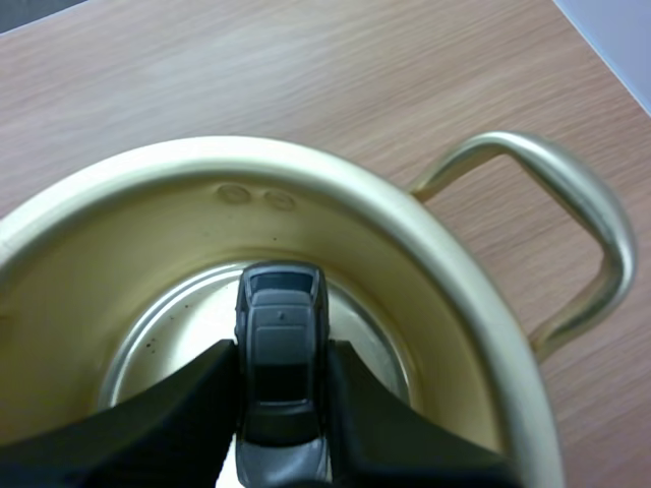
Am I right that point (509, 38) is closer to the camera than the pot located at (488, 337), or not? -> nope
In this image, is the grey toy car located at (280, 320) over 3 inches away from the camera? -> yep
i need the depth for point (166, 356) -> 16.0 centimetres.
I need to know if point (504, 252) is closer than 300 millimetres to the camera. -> yep
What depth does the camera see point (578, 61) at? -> Depth: 19.8 centimetres.
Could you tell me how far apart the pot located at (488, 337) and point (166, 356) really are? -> About 12.6 centimetres, straight-line.
